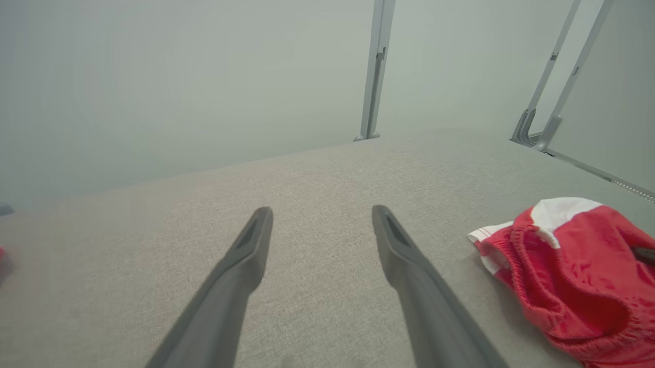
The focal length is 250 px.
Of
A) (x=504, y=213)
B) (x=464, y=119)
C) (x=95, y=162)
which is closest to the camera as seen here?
(x=504, y=213)

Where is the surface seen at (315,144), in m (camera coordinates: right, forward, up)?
(-0.034, 0.809, 0.162)

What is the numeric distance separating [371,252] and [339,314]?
7.2 centimetres

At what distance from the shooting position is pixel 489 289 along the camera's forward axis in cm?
22.3

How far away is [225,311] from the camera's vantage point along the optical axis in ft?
0.200

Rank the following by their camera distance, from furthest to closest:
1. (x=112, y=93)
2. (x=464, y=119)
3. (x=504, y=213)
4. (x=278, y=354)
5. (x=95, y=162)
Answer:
1. (x=464, y=119)
2. (x=95, y=162)
3. (x=112, y=93)
4. (x=504, y=213)
5. (x=278, y=354)

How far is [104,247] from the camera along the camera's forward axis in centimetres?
24.7

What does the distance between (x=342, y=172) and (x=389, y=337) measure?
24.1 centimetres

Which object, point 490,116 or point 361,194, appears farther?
point 490,116

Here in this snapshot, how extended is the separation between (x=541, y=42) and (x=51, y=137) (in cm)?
169.0

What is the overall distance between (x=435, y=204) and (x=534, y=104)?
4.438 feet

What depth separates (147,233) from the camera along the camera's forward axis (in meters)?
0.264

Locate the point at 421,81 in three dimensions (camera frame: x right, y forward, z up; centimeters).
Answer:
(33.0, 86.7, 39.9)

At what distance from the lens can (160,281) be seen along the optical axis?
21.4cm

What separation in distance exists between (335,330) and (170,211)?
0.234 metres

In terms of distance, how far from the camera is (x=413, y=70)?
0.826m

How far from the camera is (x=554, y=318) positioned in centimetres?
17.6

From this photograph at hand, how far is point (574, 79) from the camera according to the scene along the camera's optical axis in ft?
3.364

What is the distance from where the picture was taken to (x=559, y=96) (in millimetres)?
1130

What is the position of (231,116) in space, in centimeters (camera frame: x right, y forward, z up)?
(-24.6, 65.2, 20.5)

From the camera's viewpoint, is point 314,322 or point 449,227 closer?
point 314,322

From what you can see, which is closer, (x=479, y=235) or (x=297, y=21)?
(x=479, y=235)

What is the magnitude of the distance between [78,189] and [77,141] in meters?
0.123
